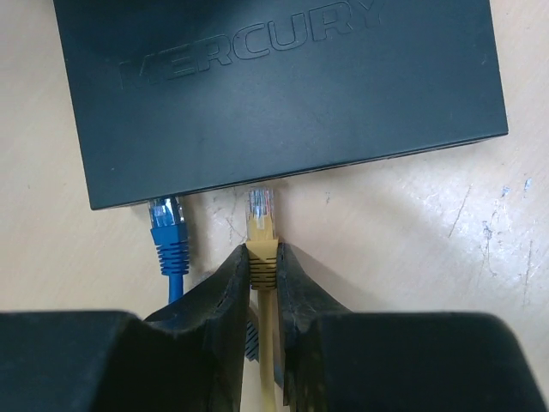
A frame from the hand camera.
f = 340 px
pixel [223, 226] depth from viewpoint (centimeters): 15.2
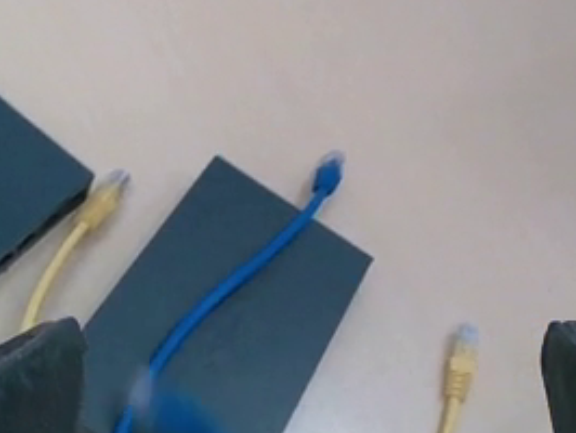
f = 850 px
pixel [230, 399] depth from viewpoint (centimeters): 37.4
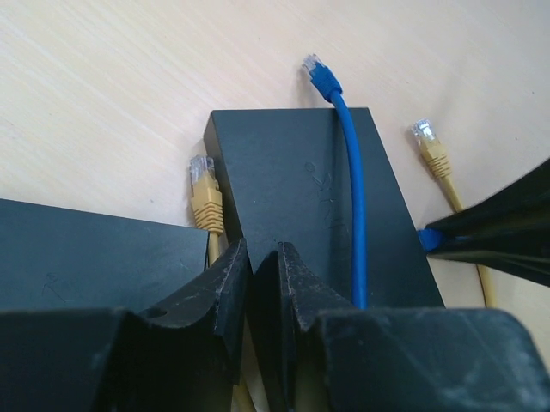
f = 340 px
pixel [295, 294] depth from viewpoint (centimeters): 8.7
